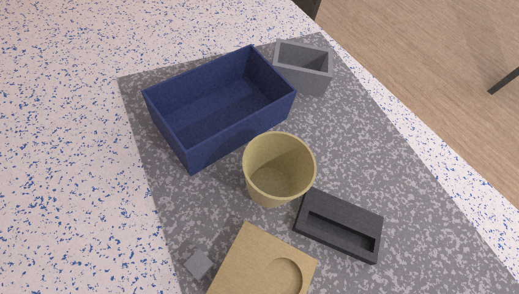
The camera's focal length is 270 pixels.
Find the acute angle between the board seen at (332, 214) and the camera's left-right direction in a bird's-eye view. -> about 22 degrees
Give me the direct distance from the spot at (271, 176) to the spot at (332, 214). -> about 93 millimeters
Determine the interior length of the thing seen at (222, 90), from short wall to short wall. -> about 167 millimeters
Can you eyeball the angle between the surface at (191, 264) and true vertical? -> about 90 degrees
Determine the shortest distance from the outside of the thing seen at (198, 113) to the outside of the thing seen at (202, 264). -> about 96 millimeters
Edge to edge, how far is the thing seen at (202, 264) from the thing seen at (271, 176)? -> about 84 millimeters
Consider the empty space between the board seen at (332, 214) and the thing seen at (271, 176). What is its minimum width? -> about 15 millimeters
